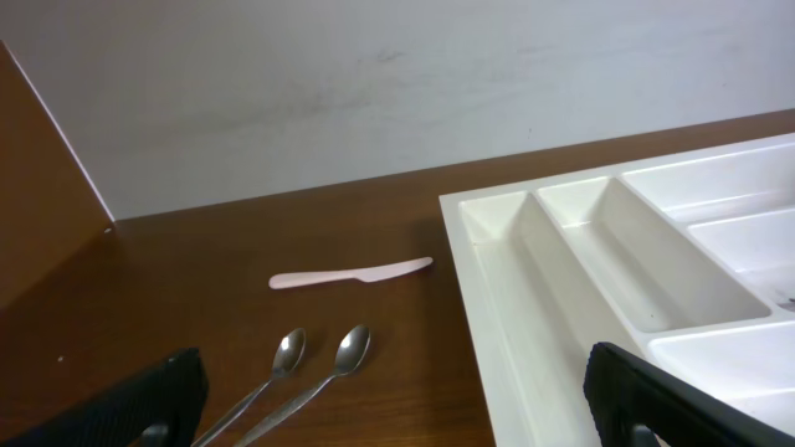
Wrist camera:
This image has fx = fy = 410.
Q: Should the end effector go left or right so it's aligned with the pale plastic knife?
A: Left.
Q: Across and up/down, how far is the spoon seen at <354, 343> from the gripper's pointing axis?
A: Left: 3.4 cm, then down: 15.0 cm.
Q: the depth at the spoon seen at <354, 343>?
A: 31.5 cm.
